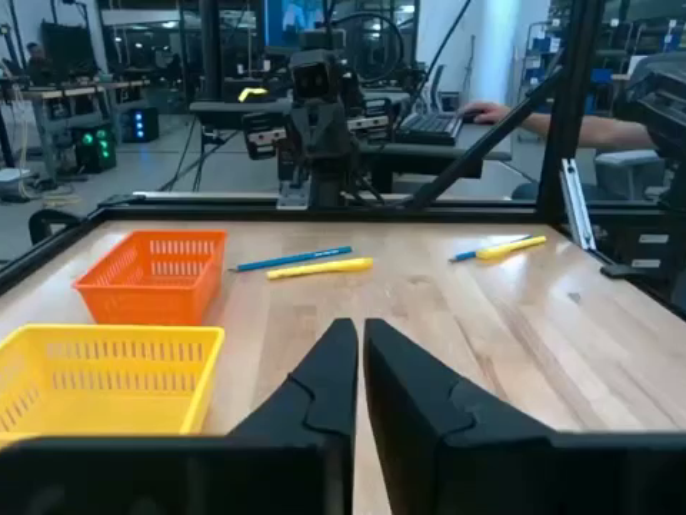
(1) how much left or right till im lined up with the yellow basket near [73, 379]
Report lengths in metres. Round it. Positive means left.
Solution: 0.20
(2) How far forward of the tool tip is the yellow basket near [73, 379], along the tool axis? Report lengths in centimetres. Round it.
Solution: 20
